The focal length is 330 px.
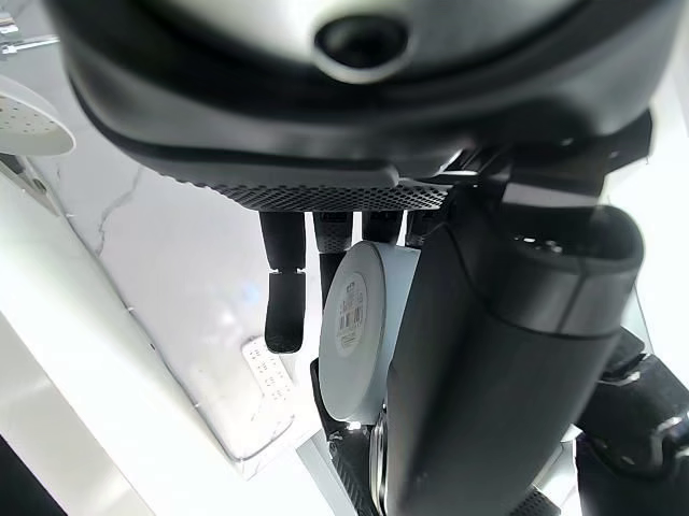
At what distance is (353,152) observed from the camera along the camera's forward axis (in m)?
0.058

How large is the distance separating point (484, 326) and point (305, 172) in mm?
45

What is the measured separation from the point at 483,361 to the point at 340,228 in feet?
0.320

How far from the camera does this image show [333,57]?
4.9 centimetres

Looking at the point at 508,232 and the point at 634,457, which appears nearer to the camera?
the point at 508,232

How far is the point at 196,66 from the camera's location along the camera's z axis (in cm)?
4.7

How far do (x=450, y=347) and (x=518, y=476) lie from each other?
0.033m

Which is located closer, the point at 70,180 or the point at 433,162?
the point at 433,162

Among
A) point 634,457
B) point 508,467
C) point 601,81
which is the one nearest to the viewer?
point 601,81

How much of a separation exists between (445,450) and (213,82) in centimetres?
8.3

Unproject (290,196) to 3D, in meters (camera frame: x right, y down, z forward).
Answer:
(-0.019, -0.021, 0.088)

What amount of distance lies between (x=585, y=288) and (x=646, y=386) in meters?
0.105

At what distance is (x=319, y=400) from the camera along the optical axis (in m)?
0.142

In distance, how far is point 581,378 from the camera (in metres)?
0.061

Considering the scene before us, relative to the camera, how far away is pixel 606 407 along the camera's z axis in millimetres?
120

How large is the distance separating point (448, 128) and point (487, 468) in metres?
0.070

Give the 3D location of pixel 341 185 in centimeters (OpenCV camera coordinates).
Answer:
(-0.4, -1.8, 6.9)

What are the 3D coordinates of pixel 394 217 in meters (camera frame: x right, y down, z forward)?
(0.015, -0.023, 0.141)

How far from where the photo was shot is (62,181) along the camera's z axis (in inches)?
21.46

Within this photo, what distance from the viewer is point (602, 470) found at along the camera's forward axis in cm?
13.6

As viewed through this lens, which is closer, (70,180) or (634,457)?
(634,457)

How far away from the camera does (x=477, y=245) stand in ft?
0.199

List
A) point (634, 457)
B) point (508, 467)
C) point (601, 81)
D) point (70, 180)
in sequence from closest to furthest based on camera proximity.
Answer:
point (601, 81) < point (508, 467) < point (634, 457) < point (70, 180)
